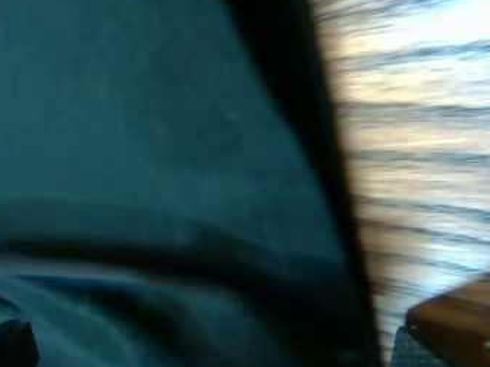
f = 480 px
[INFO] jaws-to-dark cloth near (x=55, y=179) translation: left: 55 millimetres, up: 2 millimetres, forward: 73 millimetres
